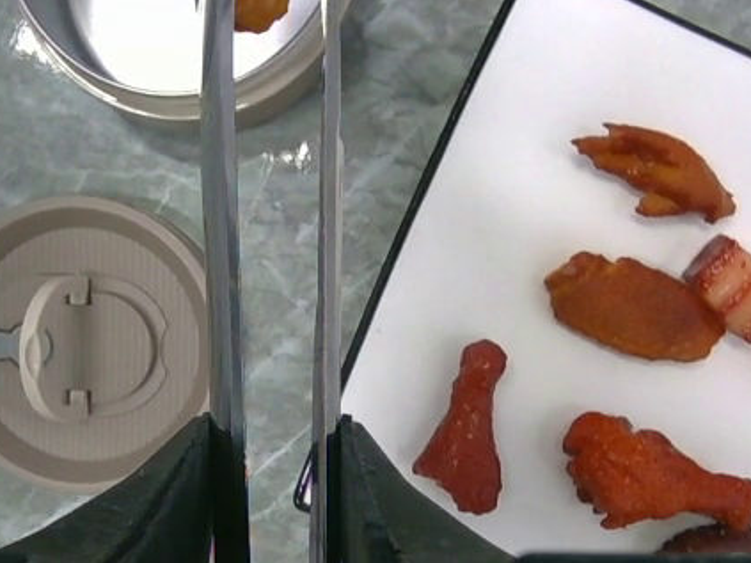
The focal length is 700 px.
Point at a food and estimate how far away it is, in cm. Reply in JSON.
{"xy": [634, 306], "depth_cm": 25.0}
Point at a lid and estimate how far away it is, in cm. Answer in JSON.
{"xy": [75, 345], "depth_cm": 26.5}
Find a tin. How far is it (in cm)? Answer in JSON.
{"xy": [137, 16], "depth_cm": 26.0}
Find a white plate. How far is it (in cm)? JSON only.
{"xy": [519, 229], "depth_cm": 25.7}
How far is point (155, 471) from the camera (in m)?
0.113
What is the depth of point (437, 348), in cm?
26.2
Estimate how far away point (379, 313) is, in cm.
25.9
